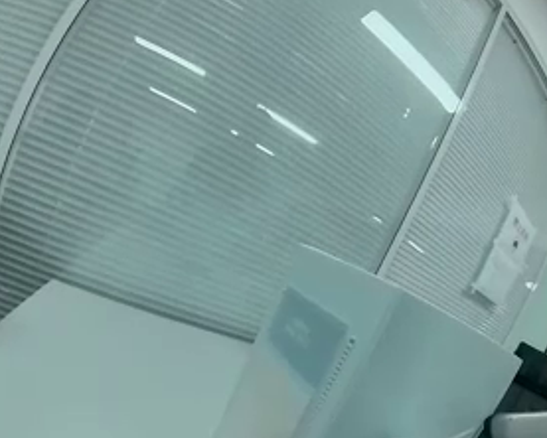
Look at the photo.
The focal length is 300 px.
Compare point (510, 150) with point (382, 135): which one is closer to the camera? Answer in a sentence.
Answer: Point (382, 135) sits closer.
what depth is point (172, 348) at
[inches] Answer in a sentence.
Answer: That's 25.2 inches.
I want to know how far point (277, 265) is from point (70, 358). [inches] Tell me briefly.
Answer: Around 23.8 inches, point to point.
What's the camera's distance to point (70, 358)? [inches] Tell me briefly.
Answer: Roughly 17.6 inches.
what is distance of point (277, 265) to the camera
[inches] Answer in a sentence.
Answer: The camera is 35.9 inches from point (277, 265).
Depth to point (220, 310), please. [inches] Tell me briefly.
Answer: Approximately 34.2 inches.
Please tell me the depth of point (135, 148) as seen from the camera. [inches] Answer in a sentence.
Answer: That's 30.5 inches.
